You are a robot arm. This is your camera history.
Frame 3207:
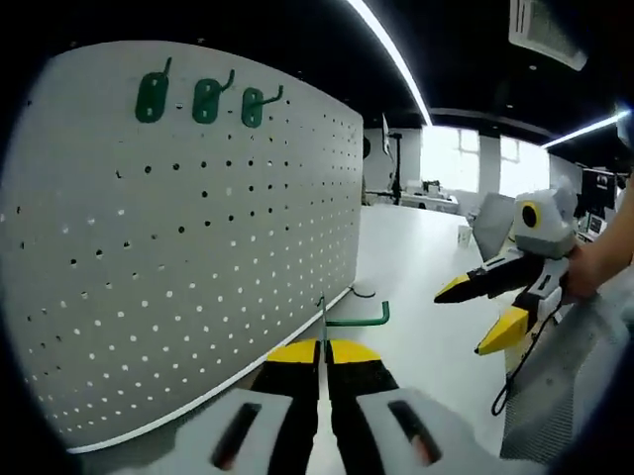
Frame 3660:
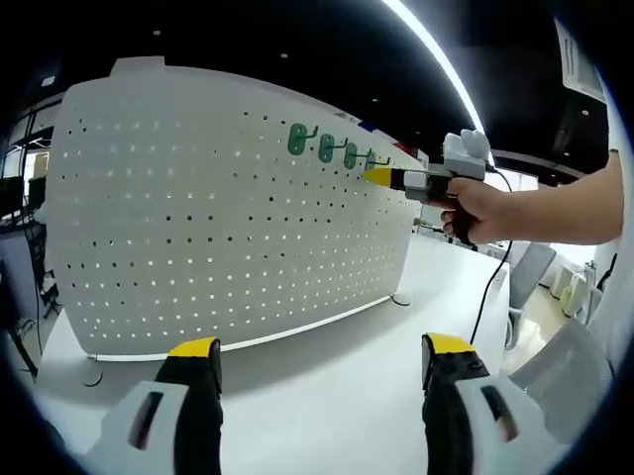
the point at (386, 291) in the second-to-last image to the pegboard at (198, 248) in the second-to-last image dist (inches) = 16
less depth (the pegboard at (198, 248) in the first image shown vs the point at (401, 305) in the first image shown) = pegboard at (198, 248) in the first image shown
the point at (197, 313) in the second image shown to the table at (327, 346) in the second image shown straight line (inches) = 9
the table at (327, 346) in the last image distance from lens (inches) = 13
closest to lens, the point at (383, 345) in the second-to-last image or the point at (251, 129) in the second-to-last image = point at (251, 129) in the second-to-last image
